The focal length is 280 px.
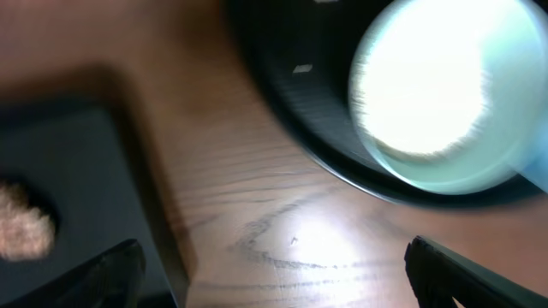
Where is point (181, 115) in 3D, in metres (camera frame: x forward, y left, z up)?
(0.209, 0.071, 0.030)

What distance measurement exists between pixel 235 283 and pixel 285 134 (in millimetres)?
133

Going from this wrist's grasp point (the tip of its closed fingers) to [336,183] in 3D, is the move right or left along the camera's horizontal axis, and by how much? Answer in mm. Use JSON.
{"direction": "right", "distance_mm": 49}

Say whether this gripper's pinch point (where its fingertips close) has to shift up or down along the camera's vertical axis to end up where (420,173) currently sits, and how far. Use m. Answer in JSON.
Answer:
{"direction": "up", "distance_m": 0.021}

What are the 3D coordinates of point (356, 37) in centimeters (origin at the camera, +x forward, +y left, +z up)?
(19.8, -5.8, 8.4)

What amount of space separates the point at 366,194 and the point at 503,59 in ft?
0.424

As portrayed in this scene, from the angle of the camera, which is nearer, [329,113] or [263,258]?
[329,113]

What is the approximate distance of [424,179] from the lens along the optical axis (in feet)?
0.585

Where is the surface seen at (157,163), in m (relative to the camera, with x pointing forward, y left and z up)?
(0.215, 0.091, -0.007)

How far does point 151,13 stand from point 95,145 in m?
0.106

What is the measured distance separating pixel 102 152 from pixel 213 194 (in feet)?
0.293

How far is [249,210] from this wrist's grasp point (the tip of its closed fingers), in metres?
0.130

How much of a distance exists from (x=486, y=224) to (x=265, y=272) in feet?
0.628

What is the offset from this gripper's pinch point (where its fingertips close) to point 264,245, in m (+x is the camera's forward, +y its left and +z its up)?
(0.134, 0.009, -0.042)

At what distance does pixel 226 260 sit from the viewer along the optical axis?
231 millimetres

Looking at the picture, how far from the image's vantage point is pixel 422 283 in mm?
86

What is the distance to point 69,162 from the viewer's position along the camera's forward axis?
209mm

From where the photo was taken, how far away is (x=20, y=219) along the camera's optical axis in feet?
0.641

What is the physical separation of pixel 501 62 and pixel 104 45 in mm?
274

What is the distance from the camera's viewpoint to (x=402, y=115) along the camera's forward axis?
0.639 feet

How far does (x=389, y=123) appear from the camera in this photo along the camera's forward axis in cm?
19.5

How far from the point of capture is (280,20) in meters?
0.194

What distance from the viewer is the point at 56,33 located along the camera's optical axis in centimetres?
19.6
